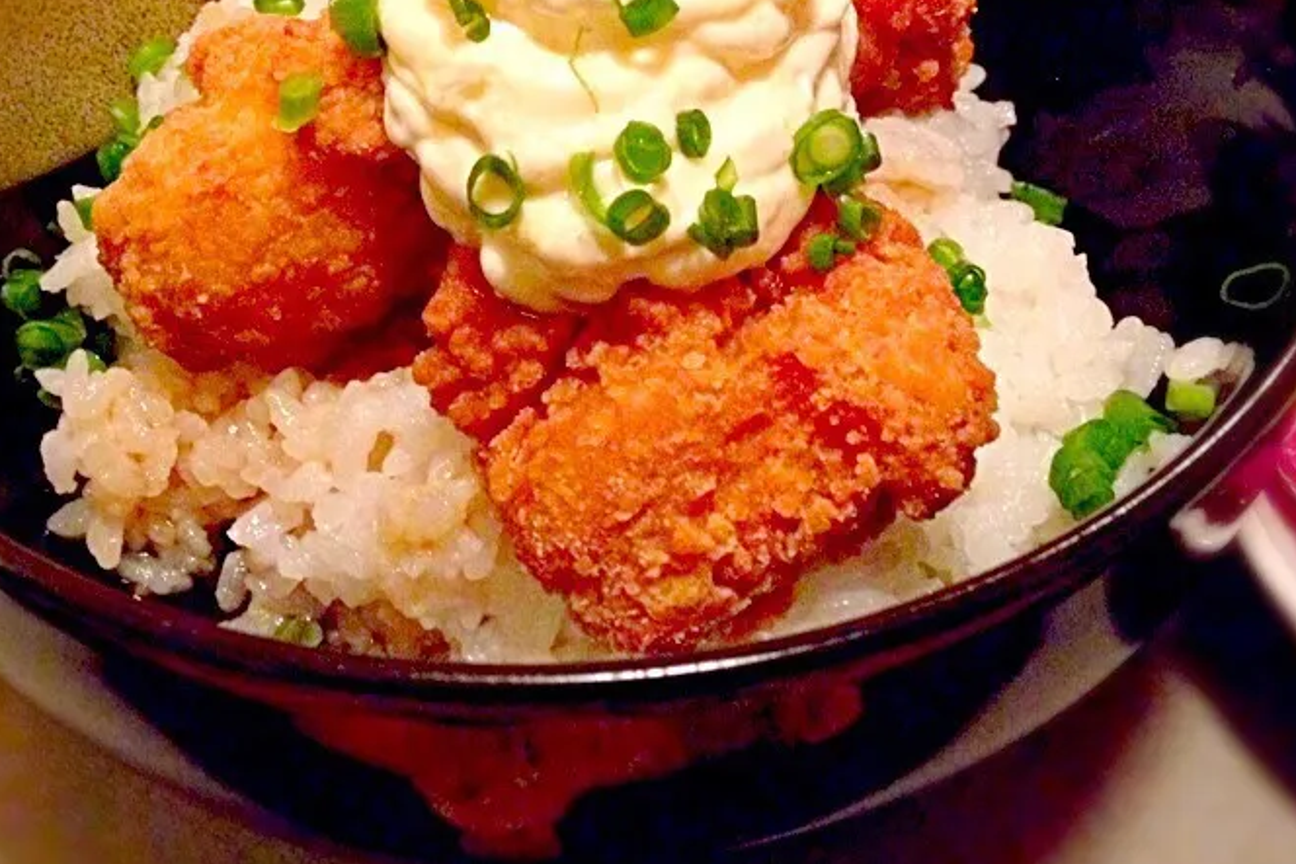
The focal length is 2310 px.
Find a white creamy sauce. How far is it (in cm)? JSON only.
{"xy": [609, 75], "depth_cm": 22.3}
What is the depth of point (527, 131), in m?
0.222
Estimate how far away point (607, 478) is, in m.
0.219
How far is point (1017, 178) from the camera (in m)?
0.291
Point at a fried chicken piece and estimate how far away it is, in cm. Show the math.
Position in the image: (715, 428)
Opposite edges: (485, 471), (992, 377)
Apparent span = √((992 - 485)² + (471 - 377)²) = 516 px
True span ≈ 5.0 cm
Depth = focal length × true span / apparent span = 2310 × 5.0 / 516 = 22.4 cm
